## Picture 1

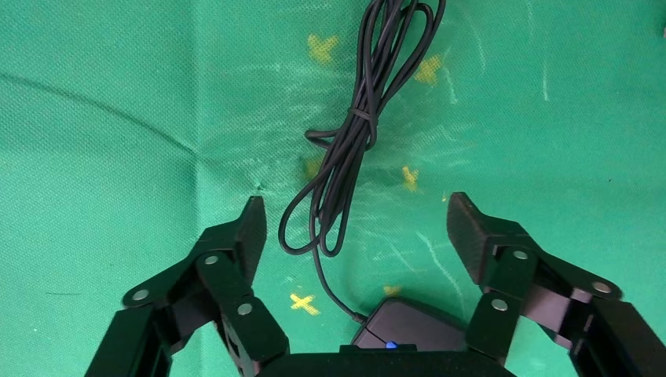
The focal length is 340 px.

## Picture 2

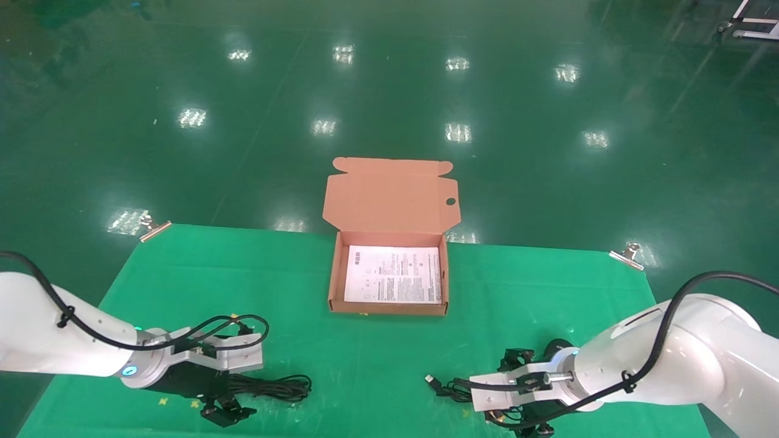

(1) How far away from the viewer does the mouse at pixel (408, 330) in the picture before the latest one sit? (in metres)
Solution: 0.220
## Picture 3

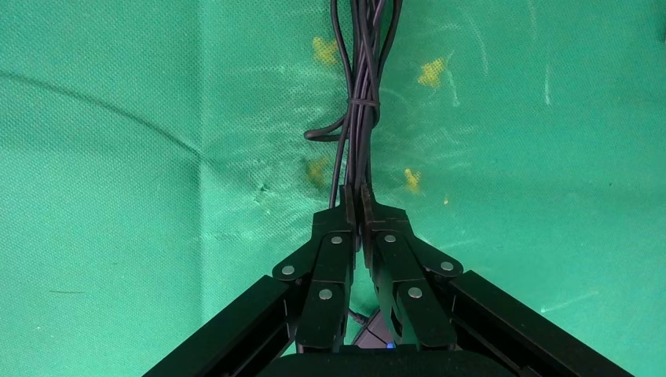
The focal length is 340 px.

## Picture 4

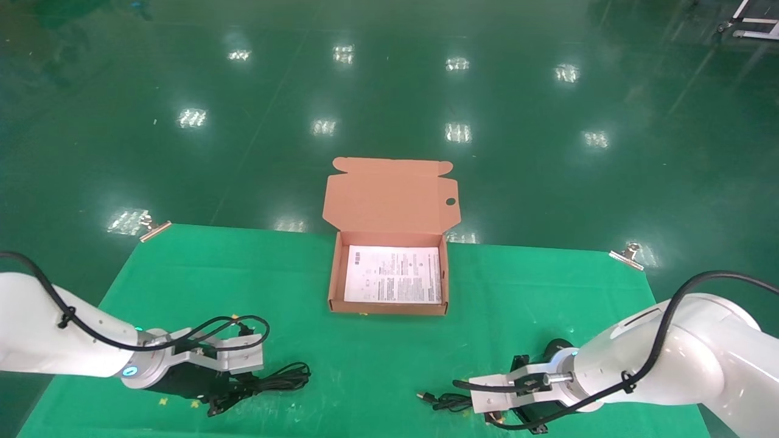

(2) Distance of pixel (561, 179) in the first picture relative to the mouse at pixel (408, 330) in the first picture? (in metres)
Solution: 0.138
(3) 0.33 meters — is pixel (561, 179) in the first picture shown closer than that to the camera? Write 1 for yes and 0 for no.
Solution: 1
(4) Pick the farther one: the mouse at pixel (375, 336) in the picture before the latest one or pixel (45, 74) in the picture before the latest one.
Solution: mouse at pixel (375, 336) in the picture before the latest one
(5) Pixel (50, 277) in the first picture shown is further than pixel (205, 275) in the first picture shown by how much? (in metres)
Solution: 0.074
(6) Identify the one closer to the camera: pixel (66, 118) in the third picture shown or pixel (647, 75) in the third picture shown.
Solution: pixel (66, 118) in the third picture shown
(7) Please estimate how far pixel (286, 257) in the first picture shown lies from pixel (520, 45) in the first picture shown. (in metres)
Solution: 0.173
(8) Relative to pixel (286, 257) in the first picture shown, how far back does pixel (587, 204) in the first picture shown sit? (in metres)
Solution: 0.033
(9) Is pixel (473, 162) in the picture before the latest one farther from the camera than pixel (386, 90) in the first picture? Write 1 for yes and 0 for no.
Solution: 1
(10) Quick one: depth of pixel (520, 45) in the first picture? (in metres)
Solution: 0.181
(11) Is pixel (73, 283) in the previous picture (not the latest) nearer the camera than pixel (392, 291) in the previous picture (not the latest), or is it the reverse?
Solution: pixel (392, 291) in the previous picture (not the latest)
